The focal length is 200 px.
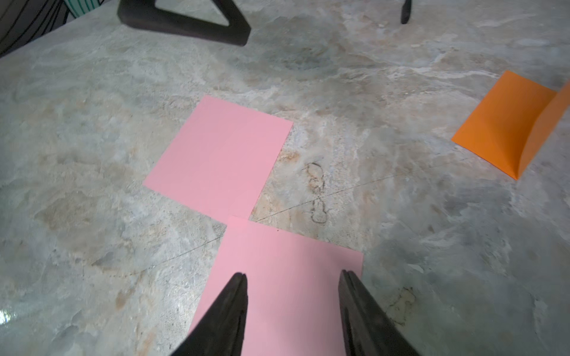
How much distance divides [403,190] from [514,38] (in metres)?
0.254

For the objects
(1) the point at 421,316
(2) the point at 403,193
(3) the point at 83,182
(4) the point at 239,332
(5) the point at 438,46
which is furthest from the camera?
(5) the point at 438,46

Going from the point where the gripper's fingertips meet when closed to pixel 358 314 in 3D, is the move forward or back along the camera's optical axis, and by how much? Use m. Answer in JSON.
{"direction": "back", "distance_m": 0.020}

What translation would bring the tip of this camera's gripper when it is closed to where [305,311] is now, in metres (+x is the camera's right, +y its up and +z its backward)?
(0.011, -0.044, -0.055)

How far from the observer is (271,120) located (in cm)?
22.6

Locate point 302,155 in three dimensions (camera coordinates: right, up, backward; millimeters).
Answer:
(13, 20, -204)

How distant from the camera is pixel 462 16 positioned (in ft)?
0.883

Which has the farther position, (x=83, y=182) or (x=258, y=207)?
(x=83, y=182)

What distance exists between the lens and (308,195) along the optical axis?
0.186m

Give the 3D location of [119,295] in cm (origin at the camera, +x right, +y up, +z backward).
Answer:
(-14.3, -9.3, -16.7)

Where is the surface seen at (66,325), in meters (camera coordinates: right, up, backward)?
(-0.182, -0.113, -0.162)

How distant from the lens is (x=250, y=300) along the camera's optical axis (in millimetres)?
156

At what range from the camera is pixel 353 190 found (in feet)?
0.602

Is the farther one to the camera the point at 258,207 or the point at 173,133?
the point at 173,133

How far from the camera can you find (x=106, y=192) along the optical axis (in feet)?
0.691

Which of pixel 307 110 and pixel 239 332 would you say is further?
pixel 307 110

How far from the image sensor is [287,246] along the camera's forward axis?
0.169m

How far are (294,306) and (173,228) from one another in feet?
0.416

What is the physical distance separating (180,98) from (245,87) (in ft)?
0.284

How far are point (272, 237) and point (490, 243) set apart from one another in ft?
0.573

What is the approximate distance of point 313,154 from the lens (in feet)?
0.665

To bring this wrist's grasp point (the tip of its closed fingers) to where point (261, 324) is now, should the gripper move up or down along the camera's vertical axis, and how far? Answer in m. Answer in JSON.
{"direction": "down", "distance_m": 0.053}

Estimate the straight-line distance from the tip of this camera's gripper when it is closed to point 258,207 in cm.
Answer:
9.9

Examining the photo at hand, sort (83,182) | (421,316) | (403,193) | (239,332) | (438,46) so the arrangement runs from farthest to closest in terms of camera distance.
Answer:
1. (438,46)
2. (83,182)
3. (403,193)
4. (421,316)
5. (239,332)

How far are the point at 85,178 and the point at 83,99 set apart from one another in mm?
126

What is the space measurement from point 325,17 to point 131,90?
29.0cm

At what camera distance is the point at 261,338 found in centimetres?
14.6
